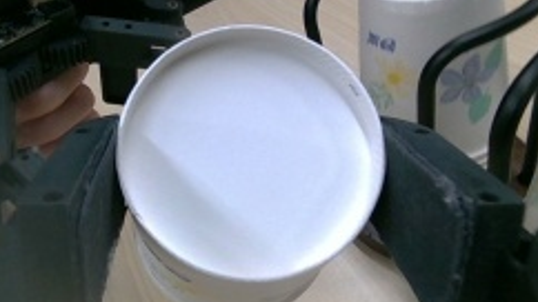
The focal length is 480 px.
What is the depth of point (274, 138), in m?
0.091
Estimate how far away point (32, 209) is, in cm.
6.8
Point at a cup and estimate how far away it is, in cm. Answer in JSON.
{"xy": [252, 145], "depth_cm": 9.0}
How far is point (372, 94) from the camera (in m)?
0.220
